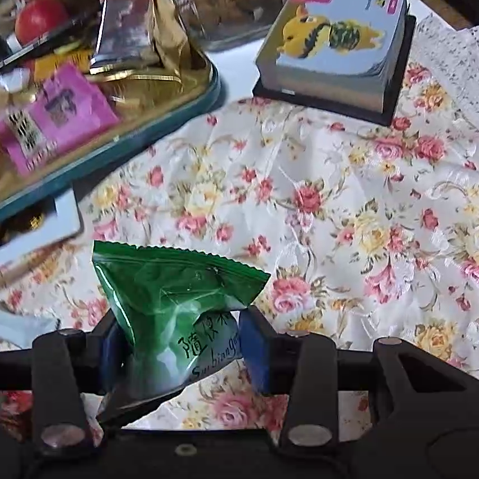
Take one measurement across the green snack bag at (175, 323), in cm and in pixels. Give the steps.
Real size ≈ 4.3 cm
Endpoints: (169, 392), (182, 250)
Size in pixels = sqrt((182 - 169)^2 + (392 - 250)^2) = 143 px
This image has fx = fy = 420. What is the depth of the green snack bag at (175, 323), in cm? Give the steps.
Distance from the camera = focal length * real size / size in pixels = 420 * 4.3 / 143 = 12.6 cm
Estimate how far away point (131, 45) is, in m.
0.370
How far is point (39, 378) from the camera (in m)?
0.073
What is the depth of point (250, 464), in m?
0.052
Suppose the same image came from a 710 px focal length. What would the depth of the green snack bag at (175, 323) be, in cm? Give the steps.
Distance from the camera = focal length * real size / size in pixels = 710 * 4.3 / 143 = 21.3 cm
